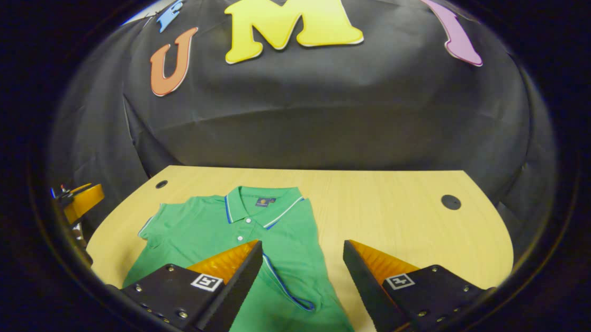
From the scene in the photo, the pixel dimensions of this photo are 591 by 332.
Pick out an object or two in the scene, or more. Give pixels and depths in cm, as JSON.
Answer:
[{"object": "folded sleeve", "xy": [288, 281], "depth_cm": 17.8}]

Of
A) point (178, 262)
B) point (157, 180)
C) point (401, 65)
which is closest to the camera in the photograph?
point (178, 262)

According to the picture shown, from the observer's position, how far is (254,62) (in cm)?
33.0

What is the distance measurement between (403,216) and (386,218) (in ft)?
0.114

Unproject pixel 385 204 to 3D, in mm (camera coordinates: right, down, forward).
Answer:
(176, 85, 290)

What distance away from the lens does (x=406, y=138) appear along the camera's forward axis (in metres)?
0.345

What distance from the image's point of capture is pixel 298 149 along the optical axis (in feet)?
1.425

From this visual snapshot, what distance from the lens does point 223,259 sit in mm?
101

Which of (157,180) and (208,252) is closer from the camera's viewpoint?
(208,252)

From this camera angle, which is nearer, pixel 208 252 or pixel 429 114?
pixel 208 252

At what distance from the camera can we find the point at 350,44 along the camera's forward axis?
259 mm

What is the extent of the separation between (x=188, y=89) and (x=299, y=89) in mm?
362

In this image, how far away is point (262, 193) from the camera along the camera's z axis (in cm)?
37.1

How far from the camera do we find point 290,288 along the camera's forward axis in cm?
16.7

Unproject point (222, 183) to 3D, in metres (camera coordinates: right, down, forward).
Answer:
(-0.203, 0.054, 0.440)

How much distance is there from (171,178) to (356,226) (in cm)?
62.8

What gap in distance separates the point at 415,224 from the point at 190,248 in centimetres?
40.6

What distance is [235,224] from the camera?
290 millimetres
